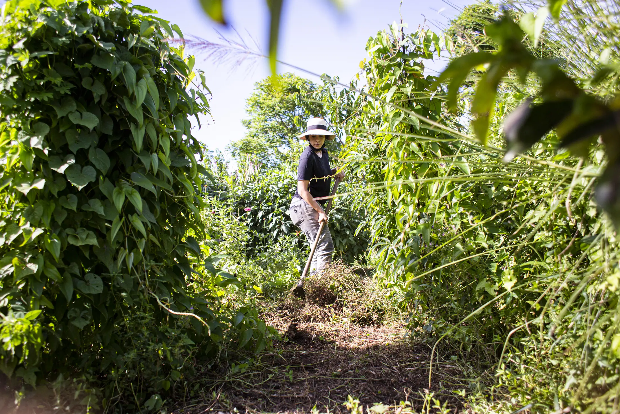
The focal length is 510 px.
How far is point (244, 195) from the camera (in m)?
6.722
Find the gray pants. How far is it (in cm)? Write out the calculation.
Pixel: (310, 232)
Edge pixels: (297, 198), (326, 264)
Span in pixels = √((326 − 297)² + (264 − 198)²) = 72 px
Physical span ≈ 68.9 cm
Distance from the camera = focal length × physical span ÷ span in pixels = 510 × 68.9 ÷ 72 = 488.0 cm
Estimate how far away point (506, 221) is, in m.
3.024
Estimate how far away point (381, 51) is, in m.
3.406
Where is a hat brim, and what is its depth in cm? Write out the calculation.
Pixel: (318, 133)
Edge pixels: (298, 135), (335, 134)
Span in pixels = √((335 − 298)² + (135 − 134)²) = 37 px
Physical span ≈ 36.1 cm
Distance from the camera = focal length × physical span ÷ span in pixels = 510 × 36.1 ÷ 37 = 497.6 cm
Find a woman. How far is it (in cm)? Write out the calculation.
Pixel: (312, 191)
Edge pixels: (301, 295), (315, 118)
Span in pixels = √((315 − 301)² + (295 − 118)²) = 178 px
Physical span ≈ 172.0 cm
Distance from the camera = focal length × physical span ÷ span in pixels = 510 × 172.0 ÷ 178 = 492.8 cm
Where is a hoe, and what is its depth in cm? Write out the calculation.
Pixel: (304, 275)
Edge pixels: (296, 296), (337, 177)
Span in pixels = √((337 − 296)² + (296 − 177)²) = 126 px
Physical span ≈ 104.8 cm
Distance from the camera = focal length × physical span ÷ span in pixels = 510 × 104.8 ÷ 126 = 424.2 cm
